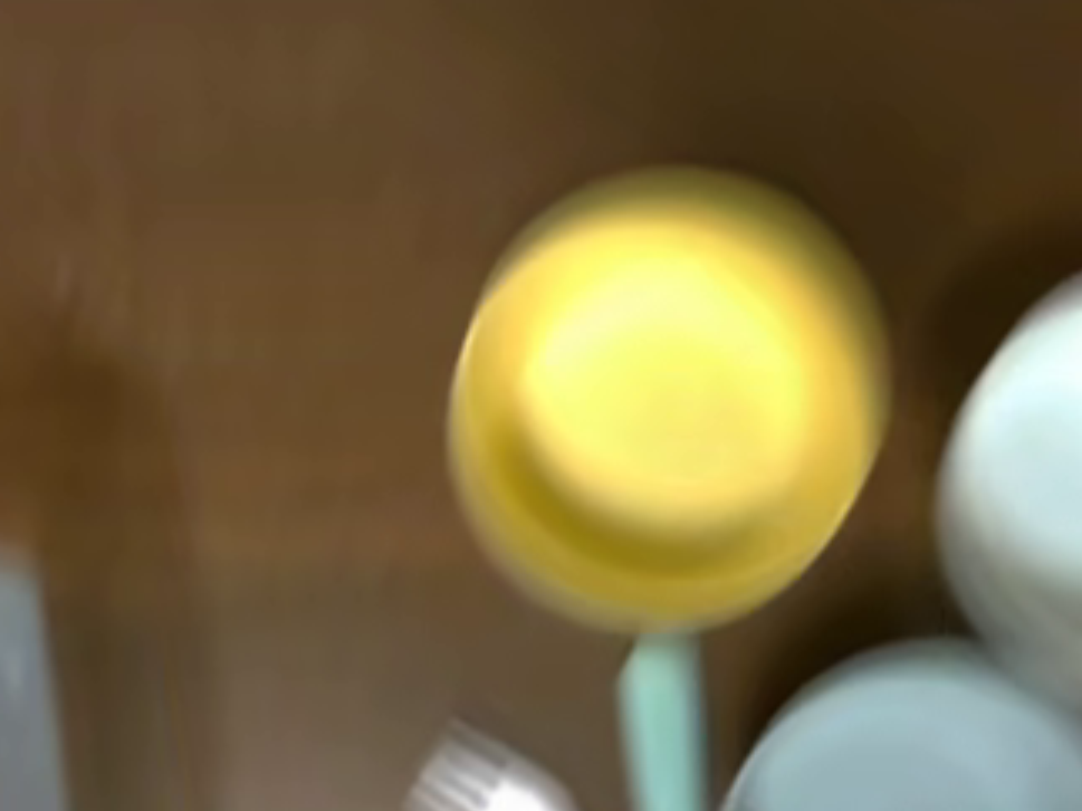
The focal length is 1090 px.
Q: the yellow bowl @ x=671, y=356, width
Give it in cm. Round it. Answer in JSON.
A: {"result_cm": 12}
